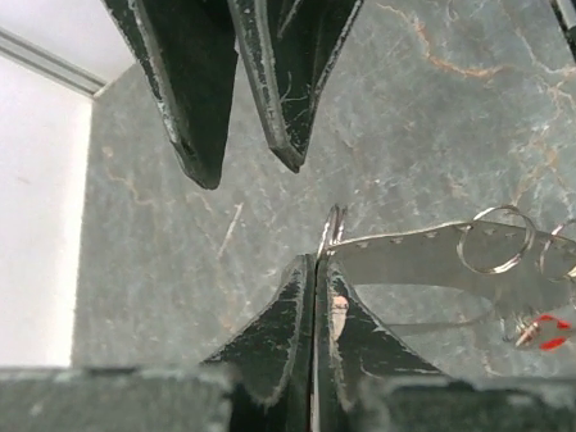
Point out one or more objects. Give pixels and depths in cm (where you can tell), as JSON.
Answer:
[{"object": "red-tagged key", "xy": [548, 330], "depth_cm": 38.2}, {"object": "keyring", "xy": [526, 248]}]

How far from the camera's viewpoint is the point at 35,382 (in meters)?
0.035

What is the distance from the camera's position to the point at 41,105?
92.1 centimetres

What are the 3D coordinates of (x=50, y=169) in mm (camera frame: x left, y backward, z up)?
(370, -889, 73)

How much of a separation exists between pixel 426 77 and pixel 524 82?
9.6cm

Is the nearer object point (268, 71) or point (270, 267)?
point (268, 71)

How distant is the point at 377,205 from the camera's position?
510 mm

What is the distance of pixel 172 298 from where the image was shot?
26.35 inches

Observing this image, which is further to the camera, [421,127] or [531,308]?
[421,127]

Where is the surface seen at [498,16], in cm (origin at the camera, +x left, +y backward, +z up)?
(-18.9, -48.0, 18.0)

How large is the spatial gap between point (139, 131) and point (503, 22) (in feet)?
1.801

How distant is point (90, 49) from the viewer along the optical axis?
0.931 metres

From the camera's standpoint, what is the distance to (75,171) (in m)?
0.923

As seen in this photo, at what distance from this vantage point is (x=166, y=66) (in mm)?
174

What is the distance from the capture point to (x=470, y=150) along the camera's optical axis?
1.515 ft

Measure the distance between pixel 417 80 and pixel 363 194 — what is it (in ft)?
0.397

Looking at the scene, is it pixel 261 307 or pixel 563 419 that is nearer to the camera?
pixel 563 419

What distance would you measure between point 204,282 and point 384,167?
252 mm
